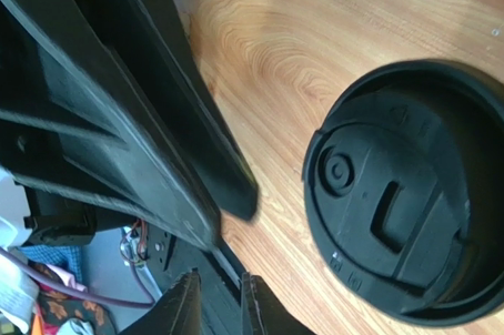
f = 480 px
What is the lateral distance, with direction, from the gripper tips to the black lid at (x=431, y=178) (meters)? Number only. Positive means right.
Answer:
0.061
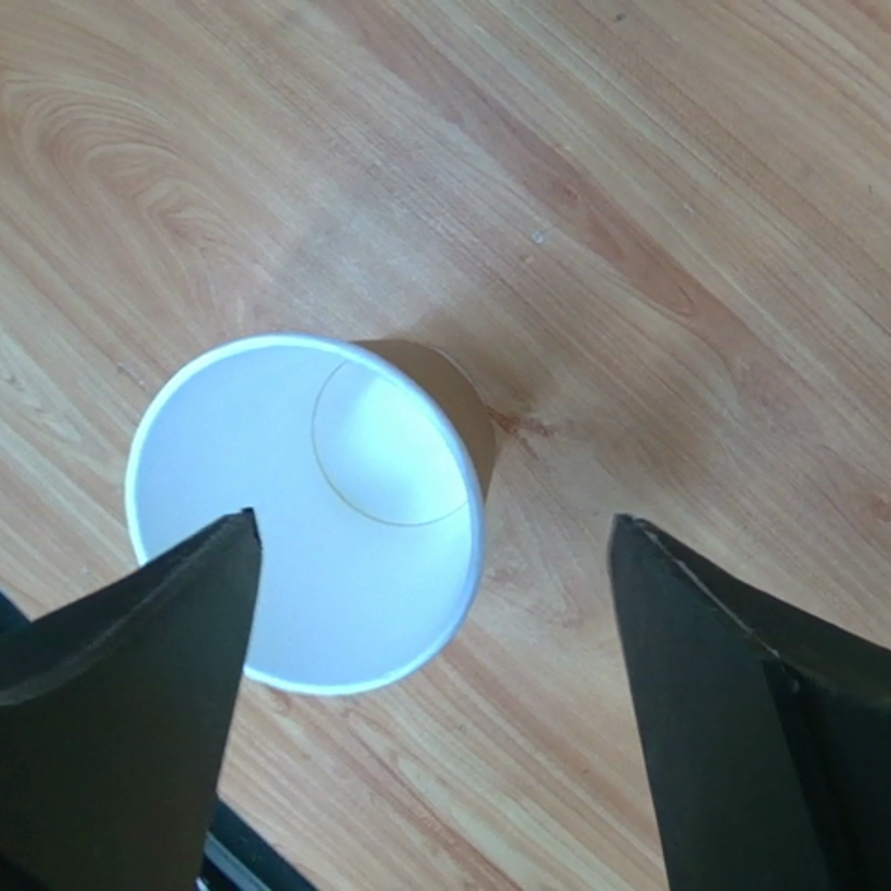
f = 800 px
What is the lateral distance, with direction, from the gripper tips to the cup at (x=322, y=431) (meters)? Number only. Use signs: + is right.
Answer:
-0.038
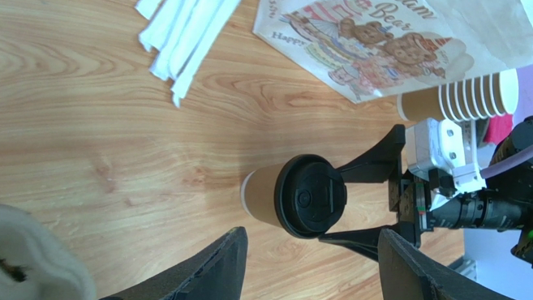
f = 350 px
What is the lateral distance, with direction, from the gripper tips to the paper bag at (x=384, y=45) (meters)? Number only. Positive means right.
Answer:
0.081
